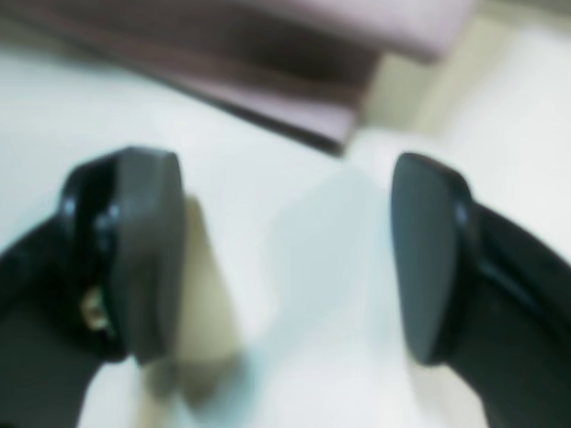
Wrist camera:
How much distance separates the camera from pixel (155,119)?
=> approx. 12.1 cm
Tell me the distance from the viewpoint to pixel (553,197).
=> approx. 12.1 cm
What's the camera's distance to pixel (245,346)?
=> approx. 11.9 cm
Which has the larger distance to the camera, pixel (93,259) or pixel (348,352)?
=> pixel (348,352)
Compute the depth of pixel (294,310) in camera coordinates.
=> approx. 11.9 cm
Find the depth of pixel (168,3).
=> approx. 11.9 cm
